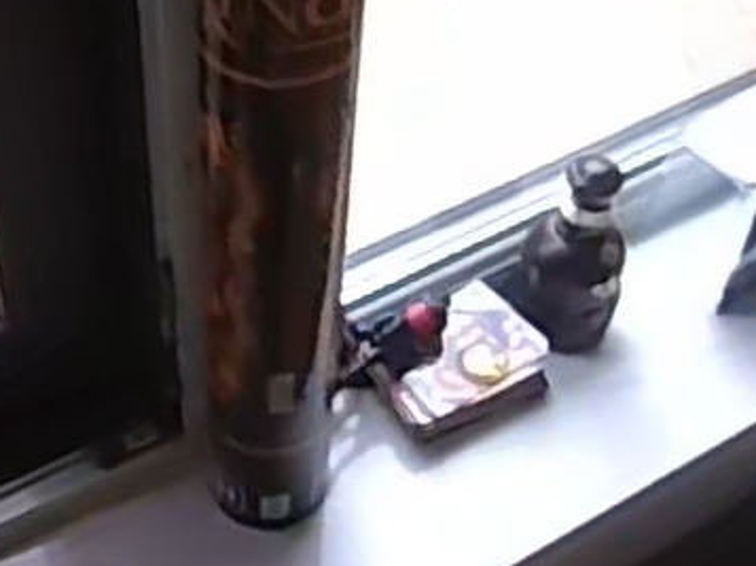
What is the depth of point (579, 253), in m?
0.764
